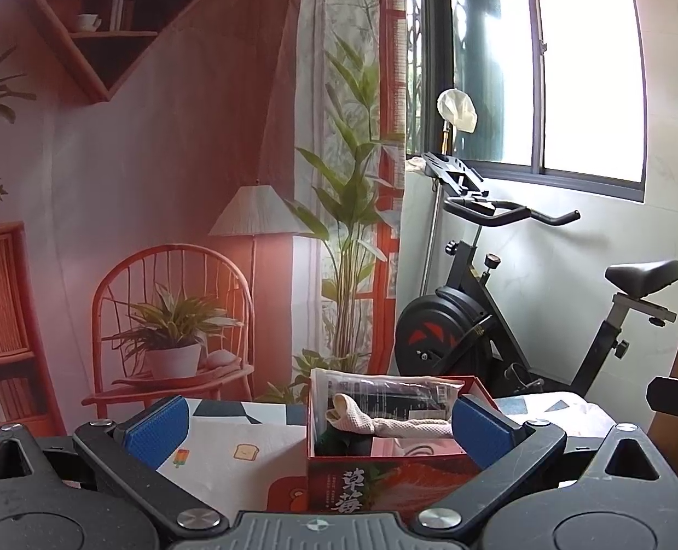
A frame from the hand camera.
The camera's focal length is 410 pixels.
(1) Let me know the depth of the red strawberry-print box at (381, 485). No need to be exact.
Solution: 49 cm from the camera.
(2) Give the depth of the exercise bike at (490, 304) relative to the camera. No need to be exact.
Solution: It's about 133 cm away.
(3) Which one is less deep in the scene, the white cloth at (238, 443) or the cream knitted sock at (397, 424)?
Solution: The cream knitted sock is the nearer one.
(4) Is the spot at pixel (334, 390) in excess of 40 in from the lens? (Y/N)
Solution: N
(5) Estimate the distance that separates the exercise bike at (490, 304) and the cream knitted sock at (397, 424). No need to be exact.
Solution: It's about 87 cm.
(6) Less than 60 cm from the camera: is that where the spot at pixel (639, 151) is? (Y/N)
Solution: N
